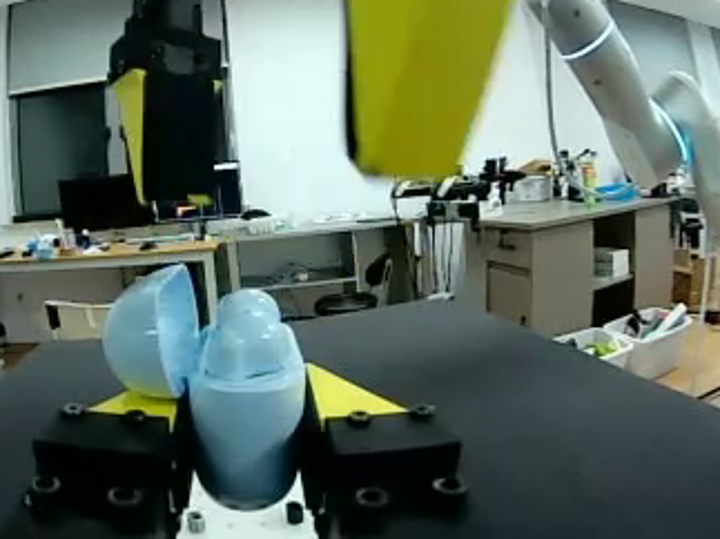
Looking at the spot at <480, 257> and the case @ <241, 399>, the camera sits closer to the case @ <241, 399>.
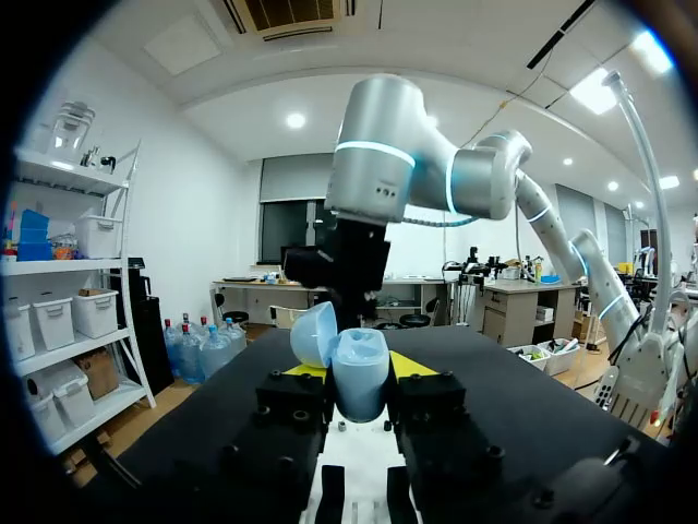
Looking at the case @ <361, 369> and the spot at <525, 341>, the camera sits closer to the case @ <361, 369>.
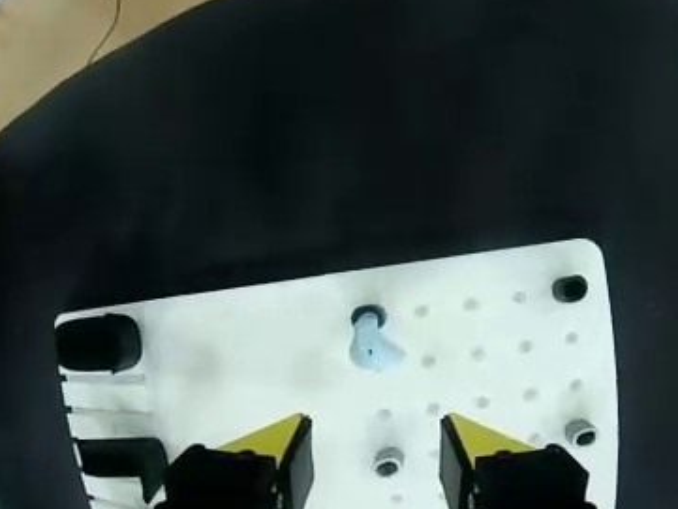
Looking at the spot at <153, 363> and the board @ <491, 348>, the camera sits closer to the board @ <491, 348>.
